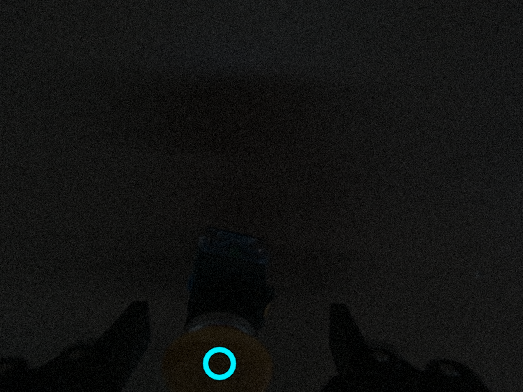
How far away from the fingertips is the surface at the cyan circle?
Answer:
roughly 6 centimetres
